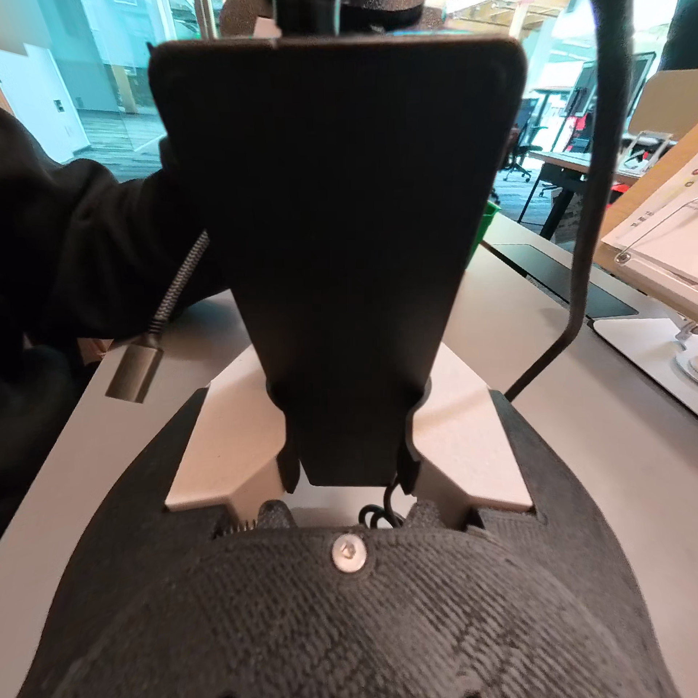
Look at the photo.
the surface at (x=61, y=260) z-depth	25.9 cm
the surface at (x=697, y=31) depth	114.6 cm
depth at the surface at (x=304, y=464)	12.0 cm
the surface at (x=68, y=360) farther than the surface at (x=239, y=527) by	25.0 cm
